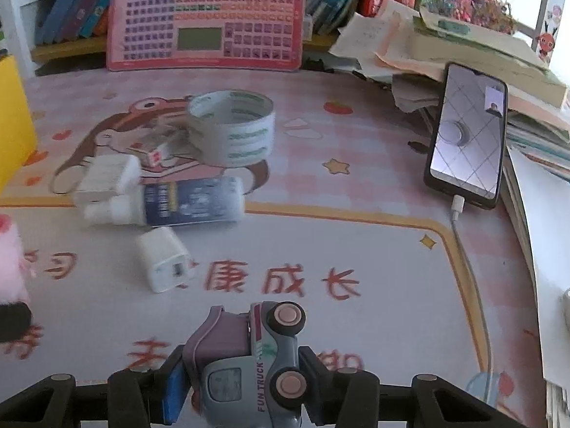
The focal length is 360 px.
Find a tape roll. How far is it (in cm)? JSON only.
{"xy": [230, 126], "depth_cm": 28.8}
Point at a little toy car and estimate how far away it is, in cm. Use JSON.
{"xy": [238, 356], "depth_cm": 12.1}
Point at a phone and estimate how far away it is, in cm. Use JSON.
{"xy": [468, 140], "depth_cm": 28.1}
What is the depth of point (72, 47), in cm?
54.5
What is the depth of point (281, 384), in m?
0.11
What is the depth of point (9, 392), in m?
0.18
